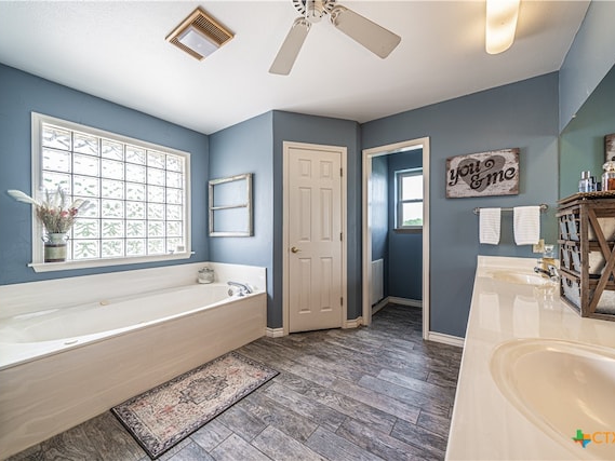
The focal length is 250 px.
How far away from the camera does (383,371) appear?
1.91m

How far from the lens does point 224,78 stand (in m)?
2.09

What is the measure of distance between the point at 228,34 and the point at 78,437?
2.48m

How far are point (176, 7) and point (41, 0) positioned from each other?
0.72m

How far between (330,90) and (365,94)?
1.11ft

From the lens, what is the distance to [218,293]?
2.96 metres

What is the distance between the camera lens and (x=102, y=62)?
192 cm

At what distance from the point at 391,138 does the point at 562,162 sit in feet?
4.67

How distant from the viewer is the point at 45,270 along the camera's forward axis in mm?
2142

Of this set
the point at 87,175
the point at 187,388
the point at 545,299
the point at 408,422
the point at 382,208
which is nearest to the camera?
the point at 545,299

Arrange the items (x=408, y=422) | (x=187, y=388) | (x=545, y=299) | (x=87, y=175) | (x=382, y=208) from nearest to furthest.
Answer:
(x=545, y=299), (x=408, y=422), (x=187, y=388), (x=87, y=175), (x=382, y=208)

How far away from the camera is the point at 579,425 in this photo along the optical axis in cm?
53

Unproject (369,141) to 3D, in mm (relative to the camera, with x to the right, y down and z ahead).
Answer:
(721, -1019, 2835)

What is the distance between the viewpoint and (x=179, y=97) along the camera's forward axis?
7.95 feet

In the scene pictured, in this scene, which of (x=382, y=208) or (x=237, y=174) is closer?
(x=237, y=174)

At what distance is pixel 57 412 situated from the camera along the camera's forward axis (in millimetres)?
1443

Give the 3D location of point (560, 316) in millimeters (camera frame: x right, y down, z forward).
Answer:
(886, 302, 827)

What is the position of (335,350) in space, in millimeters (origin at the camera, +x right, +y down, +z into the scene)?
(269, 1107, 2288)

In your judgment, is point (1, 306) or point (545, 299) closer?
point (545, 299)

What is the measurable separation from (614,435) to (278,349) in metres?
2.19

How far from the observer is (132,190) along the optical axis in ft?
8.98

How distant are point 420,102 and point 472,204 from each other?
3.64ft
